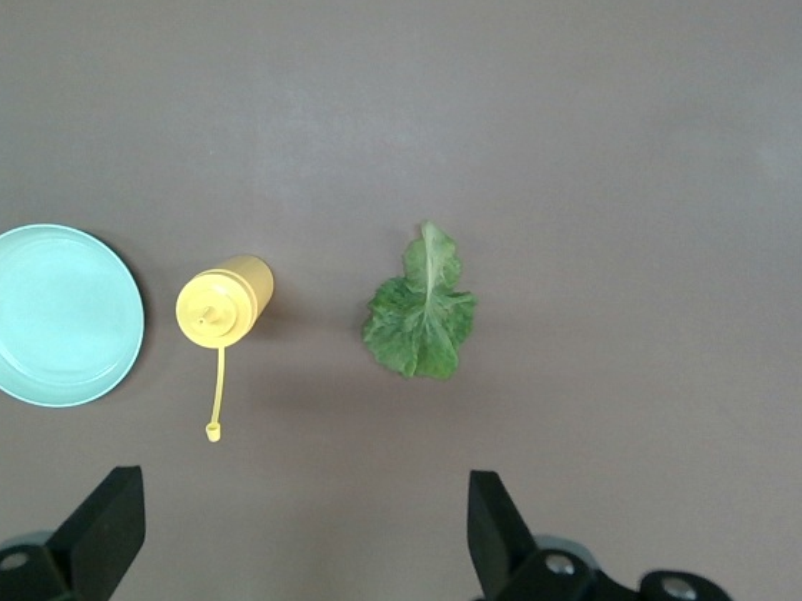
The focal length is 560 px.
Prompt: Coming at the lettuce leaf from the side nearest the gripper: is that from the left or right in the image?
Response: Left

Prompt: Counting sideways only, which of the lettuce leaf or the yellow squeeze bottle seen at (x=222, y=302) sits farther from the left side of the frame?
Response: The lettuce leaf

